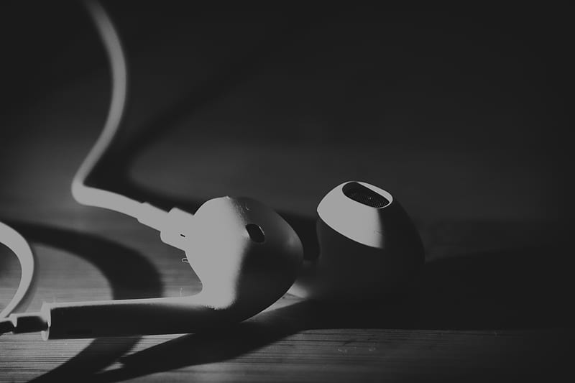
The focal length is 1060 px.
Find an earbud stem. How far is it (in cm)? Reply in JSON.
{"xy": [132, 317], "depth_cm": 13.9}
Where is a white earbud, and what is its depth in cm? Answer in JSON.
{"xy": [361, 246], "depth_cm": 14.9}
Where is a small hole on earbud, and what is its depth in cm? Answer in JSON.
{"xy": [364, 195], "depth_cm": 15.6}
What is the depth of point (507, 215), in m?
0.188
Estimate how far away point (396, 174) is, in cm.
20.8
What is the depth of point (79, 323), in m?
0.135
